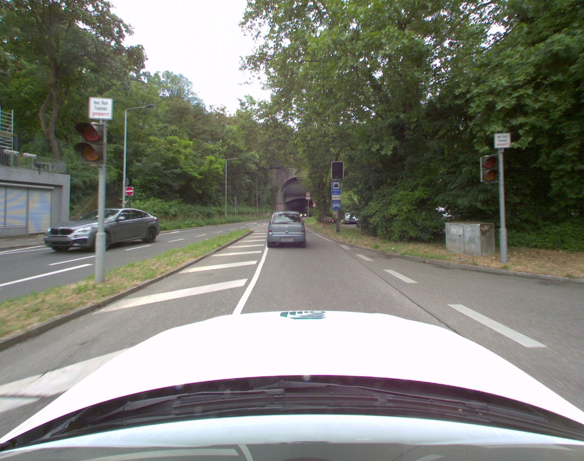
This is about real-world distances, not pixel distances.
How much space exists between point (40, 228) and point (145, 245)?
988 centimetres

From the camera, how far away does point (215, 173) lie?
3200cm

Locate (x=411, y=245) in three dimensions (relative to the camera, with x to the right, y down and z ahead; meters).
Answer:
(4.80, 0.58, 11.27)

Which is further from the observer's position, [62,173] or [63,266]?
[62,173]

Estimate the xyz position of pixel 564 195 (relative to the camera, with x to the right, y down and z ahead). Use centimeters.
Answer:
(821, -104, 819)

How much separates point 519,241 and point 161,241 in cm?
1528

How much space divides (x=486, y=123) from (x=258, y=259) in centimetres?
798

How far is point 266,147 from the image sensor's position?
77.8 feet

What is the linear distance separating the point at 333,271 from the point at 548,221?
775 cm

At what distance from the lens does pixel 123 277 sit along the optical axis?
20.1 ft

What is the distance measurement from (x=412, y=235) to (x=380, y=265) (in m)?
4.15

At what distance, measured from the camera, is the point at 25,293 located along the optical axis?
5.20 meters

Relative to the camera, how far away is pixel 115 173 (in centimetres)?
2965

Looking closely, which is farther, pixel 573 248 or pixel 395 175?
pixel 395 175

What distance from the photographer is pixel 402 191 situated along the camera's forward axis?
12026mm

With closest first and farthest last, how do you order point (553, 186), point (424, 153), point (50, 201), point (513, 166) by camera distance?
point (553, 186) → point (513, 166) → point (424, 153) → point (50, 201)

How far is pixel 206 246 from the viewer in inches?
452

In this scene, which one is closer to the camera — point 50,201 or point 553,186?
point 553,186

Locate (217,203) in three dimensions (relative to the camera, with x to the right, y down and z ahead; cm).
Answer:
(-1011, -372, 3803)

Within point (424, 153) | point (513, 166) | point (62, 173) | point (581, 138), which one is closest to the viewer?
point (581, 138)

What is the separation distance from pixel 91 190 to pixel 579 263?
3028 centimetres

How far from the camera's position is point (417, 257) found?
9497 mm

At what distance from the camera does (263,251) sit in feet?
36.2
